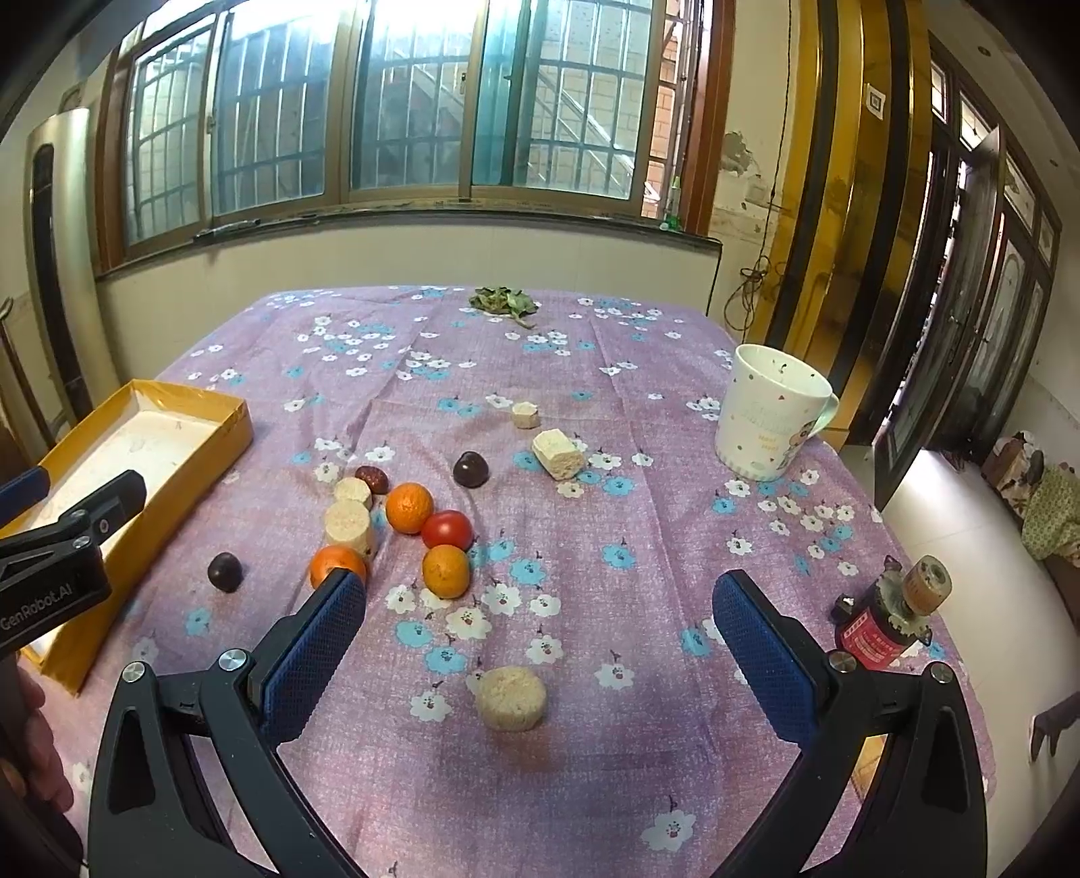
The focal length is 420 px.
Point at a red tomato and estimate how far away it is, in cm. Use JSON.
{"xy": [447, 531], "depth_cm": 25.0}
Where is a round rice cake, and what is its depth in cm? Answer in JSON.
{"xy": [511, 698], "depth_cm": 16.5}
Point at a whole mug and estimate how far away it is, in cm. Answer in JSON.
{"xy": [770, 423], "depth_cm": 31.2}
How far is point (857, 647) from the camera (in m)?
0.19
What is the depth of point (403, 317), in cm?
59.2
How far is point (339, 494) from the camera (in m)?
0.27
